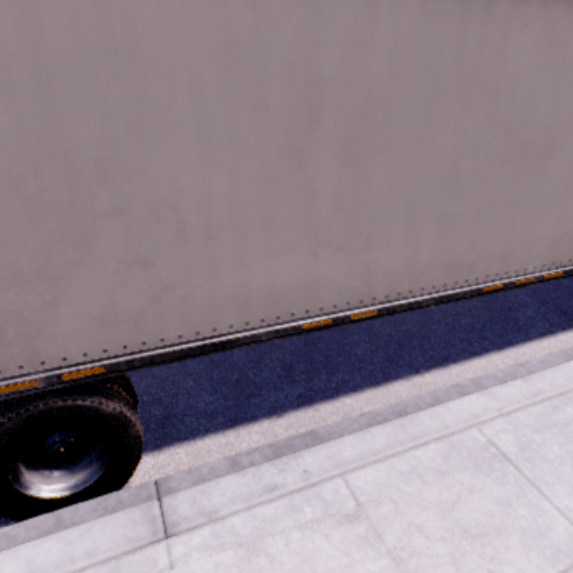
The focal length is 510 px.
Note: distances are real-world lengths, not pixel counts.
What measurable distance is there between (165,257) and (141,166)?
612 mm

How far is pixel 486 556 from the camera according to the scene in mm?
3192

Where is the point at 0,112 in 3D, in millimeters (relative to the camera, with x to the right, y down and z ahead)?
(-1456, -910, 2793)

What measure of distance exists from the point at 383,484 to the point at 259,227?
2.08m

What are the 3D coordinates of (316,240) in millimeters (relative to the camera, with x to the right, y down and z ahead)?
(241, -352, 3772)

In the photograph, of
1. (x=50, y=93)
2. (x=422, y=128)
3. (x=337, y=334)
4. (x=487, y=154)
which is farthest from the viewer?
(x=337, y=334)

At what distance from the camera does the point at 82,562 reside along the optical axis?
11.1ft

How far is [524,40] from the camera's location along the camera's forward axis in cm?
362

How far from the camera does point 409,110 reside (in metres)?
3.56

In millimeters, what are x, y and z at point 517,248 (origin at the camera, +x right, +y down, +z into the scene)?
(2180, -365, 4553)

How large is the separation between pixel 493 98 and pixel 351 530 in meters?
3.29

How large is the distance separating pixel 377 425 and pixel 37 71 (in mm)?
3643

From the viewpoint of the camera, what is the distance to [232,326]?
385 cm

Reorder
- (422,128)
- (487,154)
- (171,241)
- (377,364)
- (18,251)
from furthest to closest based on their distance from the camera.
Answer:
(377,364) → (487,154) → (422,128) → (171,241) → (18,251)

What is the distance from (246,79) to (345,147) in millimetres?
830

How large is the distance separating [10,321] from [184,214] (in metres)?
1.20

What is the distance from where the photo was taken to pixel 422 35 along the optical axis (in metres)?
3.34

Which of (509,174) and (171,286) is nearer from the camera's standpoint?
(171,286)

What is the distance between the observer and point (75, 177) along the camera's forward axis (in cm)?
305

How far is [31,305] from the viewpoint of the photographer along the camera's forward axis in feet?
10.8

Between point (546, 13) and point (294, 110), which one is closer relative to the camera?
point (294, 110)

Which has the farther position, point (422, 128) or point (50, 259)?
point (422, 128)

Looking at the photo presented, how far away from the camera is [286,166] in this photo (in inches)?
135
